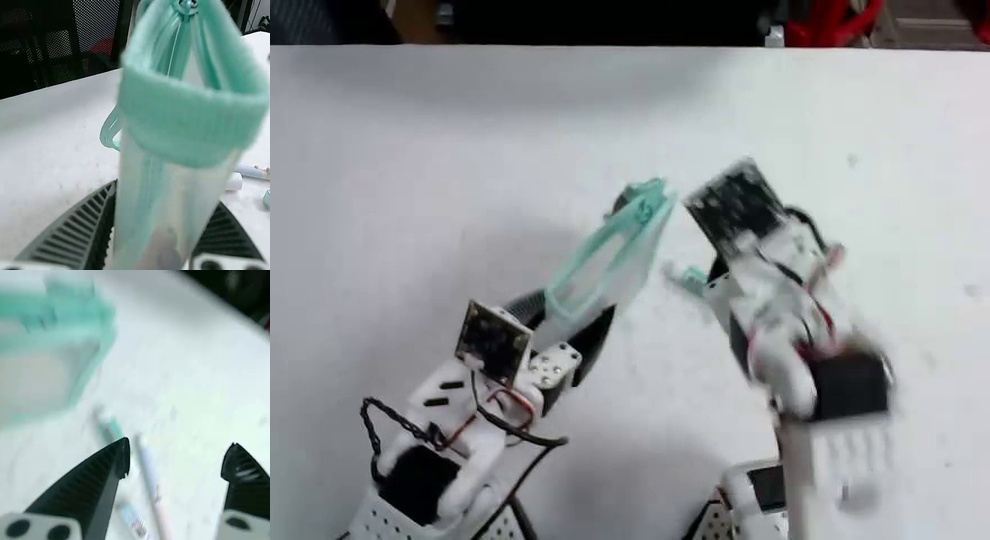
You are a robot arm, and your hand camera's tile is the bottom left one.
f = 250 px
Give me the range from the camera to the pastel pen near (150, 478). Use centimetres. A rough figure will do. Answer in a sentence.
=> Looking through the camera, the pastel pen near (150, 478) is about 30 cm away.
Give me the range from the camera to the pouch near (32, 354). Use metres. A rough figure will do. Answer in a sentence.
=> Seen from the camera, the pouch near (32, 354) lies at a depth of 0.31 m.
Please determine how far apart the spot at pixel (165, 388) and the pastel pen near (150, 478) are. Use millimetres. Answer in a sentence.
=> The distance of the spot at pixel (165, 388) from the pastel pen near (150, 478) is about 125 mm.
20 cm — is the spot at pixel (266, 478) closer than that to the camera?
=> yep
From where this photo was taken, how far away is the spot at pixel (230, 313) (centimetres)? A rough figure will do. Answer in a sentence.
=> The distance between the lens and the spot at pixel (230, 313) is 45 cm.
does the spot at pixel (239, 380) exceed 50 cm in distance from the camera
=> nope
